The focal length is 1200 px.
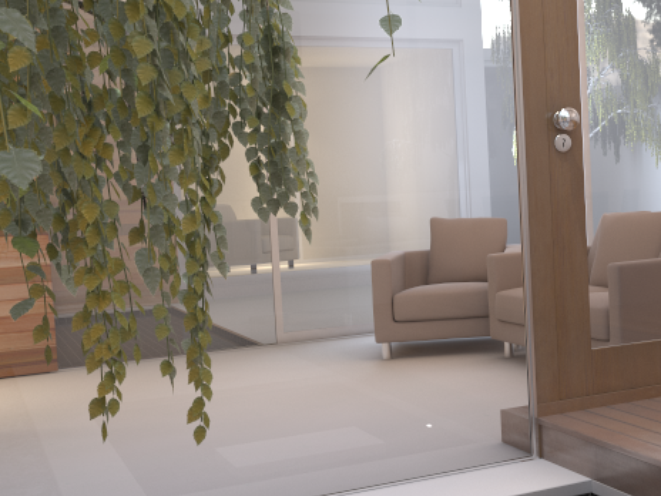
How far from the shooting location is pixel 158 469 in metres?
3.71

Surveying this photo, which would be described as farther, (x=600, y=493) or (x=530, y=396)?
(x=530, y=396)

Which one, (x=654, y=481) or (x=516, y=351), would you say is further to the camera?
(x=516, y=351)

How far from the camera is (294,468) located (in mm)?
3796

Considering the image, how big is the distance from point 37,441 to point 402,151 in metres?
1.23

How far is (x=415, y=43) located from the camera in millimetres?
3846

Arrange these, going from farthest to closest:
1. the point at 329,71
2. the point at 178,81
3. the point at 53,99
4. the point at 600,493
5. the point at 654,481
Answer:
the point at 329,71, the point at 600,493, the point at 654,481, the point at 53,99, the point at 178,81

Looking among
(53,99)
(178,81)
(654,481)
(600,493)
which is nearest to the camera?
(178,81)

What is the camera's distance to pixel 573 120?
3.88 metres

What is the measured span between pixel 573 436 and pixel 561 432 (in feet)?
0.28

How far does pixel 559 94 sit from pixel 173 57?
9.34 feet

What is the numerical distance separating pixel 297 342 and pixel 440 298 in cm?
44

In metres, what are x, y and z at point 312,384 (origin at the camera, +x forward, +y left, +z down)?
(3.80, 0.04, 0.40)

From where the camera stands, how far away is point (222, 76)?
166cm

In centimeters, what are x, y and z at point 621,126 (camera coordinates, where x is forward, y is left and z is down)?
(403, -93, -42)

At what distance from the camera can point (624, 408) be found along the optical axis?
3.94 meters

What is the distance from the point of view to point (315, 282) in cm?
380

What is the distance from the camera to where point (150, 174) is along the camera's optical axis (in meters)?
1.26

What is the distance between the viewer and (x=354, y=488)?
3.84 metres

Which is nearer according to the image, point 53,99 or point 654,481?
point 53,99

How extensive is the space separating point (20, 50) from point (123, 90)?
9 cm

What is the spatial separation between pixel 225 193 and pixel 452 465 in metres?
1.08

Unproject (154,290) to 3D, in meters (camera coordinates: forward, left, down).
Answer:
(1.27, 0.15, 0.04)
